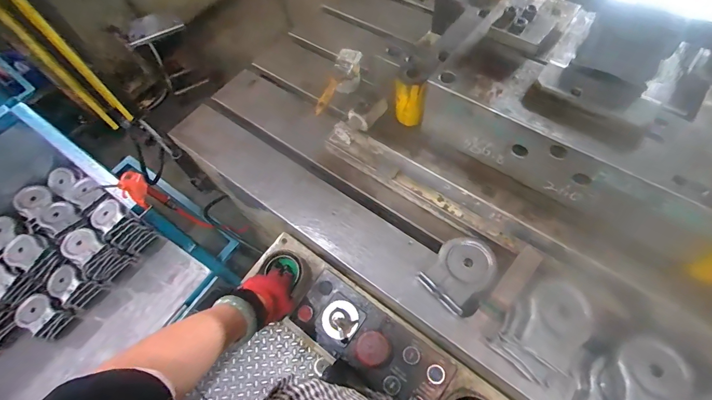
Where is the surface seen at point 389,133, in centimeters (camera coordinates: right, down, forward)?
(6.1, -11.9, 63.7)

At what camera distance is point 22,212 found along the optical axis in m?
1.028

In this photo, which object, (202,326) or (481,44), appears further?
(481,44)

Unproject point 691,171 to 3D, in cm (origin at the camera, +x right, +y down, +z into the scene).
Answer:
(37.8, -3.2, 40.1)

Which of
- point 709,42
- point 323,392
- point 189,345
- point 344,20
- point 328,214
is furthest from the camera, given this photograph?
point 344,20

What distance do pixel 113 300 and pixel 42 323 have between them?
0.163 metres

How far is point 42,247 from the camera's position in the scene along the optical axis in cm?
100.7

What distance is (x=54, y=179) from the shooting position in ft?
3.561

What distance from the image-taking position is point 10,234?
1.006 metres

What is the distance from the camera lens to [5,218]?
1.043 metres

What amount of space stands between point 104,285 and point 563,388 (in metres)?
1.189

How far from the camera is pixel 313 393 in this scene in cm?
32.9

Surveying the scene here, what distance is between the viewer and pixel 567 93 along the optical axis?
0.444 m

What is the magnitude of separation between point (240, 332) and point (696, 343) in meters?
0.621

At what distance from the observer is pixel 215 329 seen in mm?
464

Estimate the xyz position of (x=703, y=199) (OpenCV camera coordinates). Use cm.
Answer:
(37.9, 0.0, 38.7)

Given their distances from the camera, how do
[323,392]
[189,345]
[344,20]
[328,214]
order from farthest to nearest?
[344,20] > [328,214] > [189,345] > [323,392]

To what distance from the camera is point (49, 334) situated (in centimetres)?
97.7

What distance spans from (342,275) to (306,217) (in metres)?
0.136

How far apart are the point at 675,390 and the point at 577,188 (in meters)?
0.311

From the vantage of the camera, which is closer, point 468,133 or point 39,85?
point 468,133

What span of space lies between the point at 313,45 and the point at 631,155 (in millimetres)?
798

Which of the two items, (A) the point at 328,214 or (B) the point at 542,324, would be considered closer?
(B) the point at 542,324
